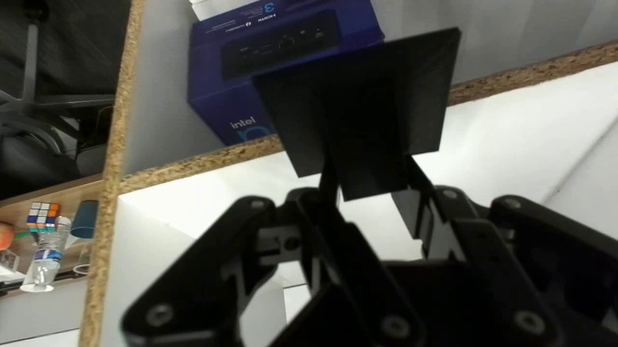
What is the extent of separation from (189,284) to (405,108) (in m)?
0.101

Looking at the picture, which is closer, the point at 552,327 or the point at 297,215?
the point at 552,327

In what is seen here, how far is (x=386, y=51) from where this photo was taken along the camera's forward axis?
12.2 cm

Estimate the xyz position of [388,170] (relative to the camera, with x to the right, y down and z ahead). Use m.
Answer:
(0.035, -0.002, 0.157)

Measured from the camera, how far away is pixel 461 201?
0.125 m

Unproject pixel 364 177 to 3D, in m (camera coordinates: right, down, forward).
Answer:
(0.025, 0.001, 0.159)

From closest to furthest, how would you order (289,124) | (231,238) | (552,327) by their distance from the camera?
(552,327)
(231,238)
(289,124)

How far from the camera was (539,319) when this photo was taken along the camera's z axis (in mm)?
70

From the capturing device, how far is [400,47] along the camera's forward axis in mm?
121

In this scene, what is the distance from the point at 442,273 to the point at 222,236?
0.062 m

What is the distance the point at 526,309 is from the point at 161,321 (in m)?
0.077

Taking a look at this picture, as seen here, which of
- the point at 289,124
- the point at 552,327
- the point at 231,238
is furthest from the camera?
the point at 289,124

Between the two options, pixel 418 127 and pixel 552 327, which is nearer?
pixel 552 327

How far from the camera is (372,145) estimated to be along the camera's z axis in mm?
149

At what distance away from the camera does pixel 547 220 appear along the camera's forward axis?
0.112 meters

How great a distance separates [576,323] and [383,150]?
0.294ft

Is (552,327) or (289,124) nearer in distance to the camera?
(552,327)

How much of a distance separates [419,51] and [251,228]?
0.271 ft

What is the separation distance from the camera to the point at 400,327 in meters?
0.069

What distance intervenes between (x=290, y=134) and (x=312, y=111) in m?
0.016

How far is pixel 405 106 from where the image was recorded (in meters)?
0.140

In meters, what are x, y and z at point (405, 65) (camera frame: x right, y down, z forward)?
(0.034, -0.039, 0.126)

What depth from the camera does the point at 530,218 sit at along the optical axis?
11.5 centimetres
